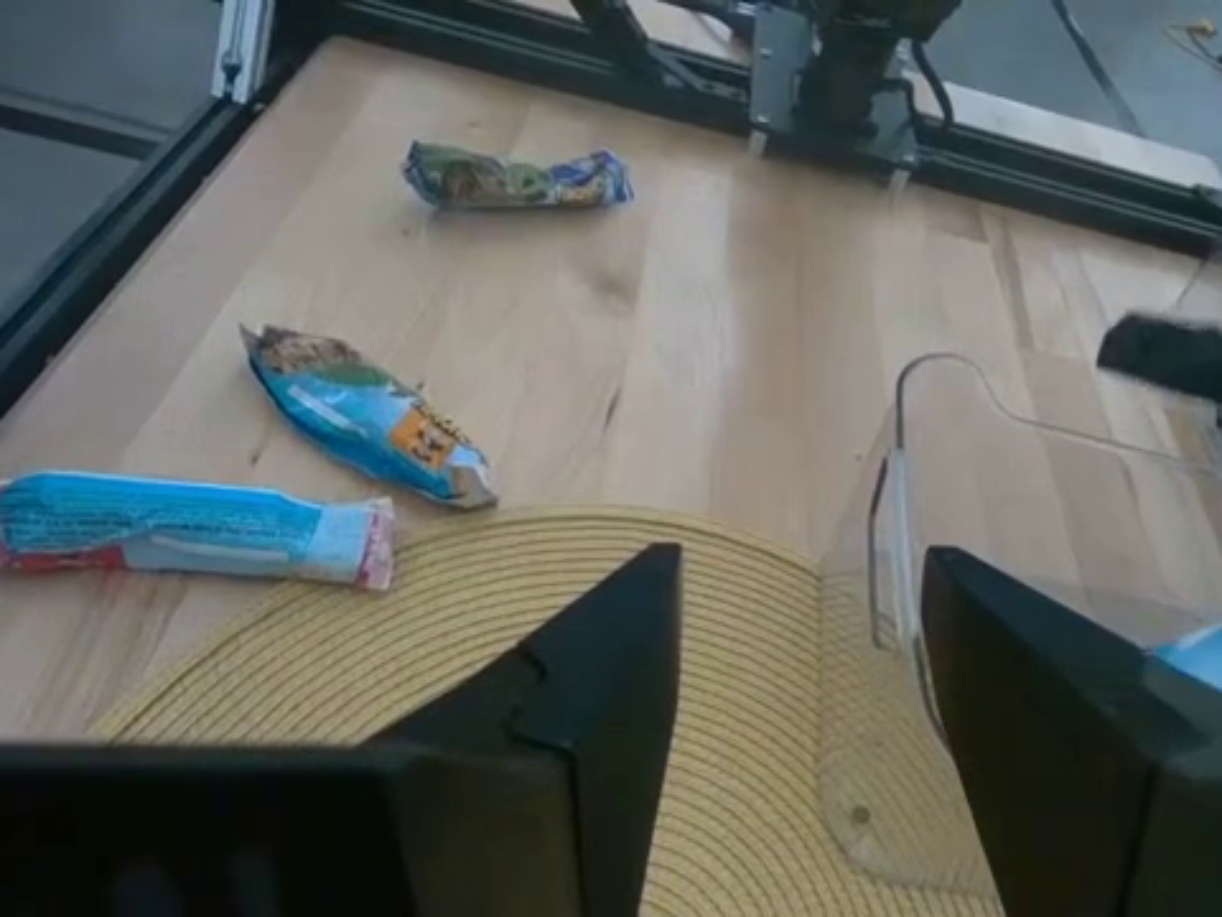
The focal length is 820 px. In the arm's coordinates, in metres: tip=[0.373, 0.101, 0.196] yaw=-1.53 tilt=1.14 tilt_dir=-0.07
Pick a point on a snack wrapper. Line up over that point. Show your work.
Snack wrapper: pixel (362, 416)
Going straight down, the gripper lands: below the image
Offset right in the image ~ -0.124 m
Offset up in the image ~ 0.180 m
Image right, in the arm's axes = (cos(yaw), sin(yaw)) = (cos(-1.53), sin(-1.53)) = (0.041, -0.999)
Image up, in the arm's axes = (-sin(yaw), cos(yaw)) = (0.999, 0.041)
Move = offset right * image right + offset up * image up = -0.124 * (0.041, -0.999) + 0.180 * (0.999, 0.041) = (0.175, 0.131) m
Goal = tip + move = (0.373, 0.101) + (0.175, 0.131) = (0.548, 0.232) m
Distance to move = sqrt(0.175**2 + 0.131**2) = 0.219 m
Lined up before the move (within 0.02 m)? 0.219 >= 0.02, so no
